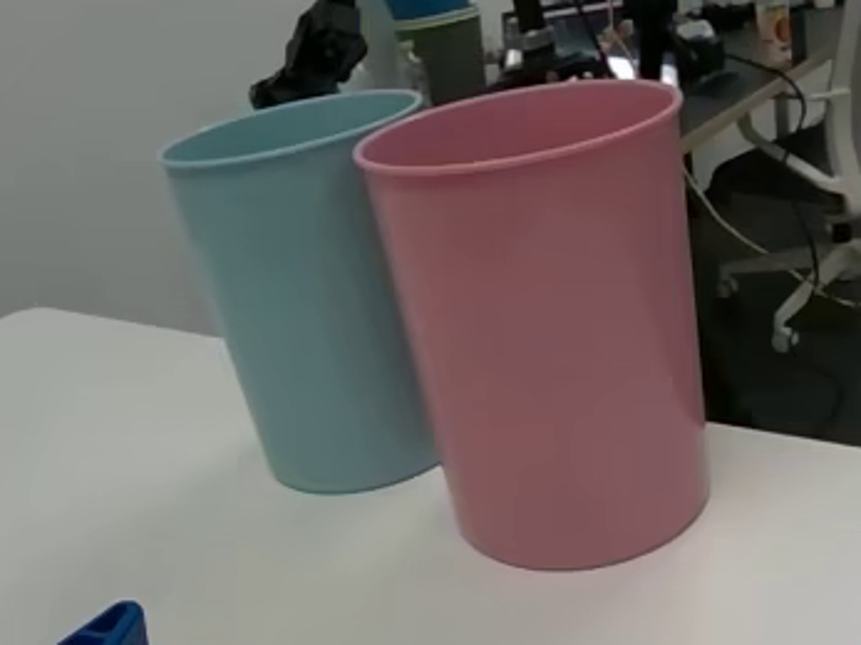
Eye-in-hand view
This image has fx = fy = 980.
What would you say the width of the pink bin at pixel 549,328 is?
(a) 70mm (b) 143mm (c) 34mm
(b) 143mm
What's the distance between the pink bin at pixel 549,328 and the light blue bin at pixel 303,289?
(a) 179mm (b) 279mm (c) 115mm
(a) 179mm
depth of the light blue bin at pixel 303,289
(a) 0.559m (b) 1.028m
(a) 0.559m
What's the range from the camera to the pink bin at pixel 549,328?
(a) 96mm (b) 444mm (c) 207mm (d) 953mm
(b) 444mm
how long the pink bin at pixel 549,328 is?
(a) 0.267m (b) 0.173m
(a) 0.267m
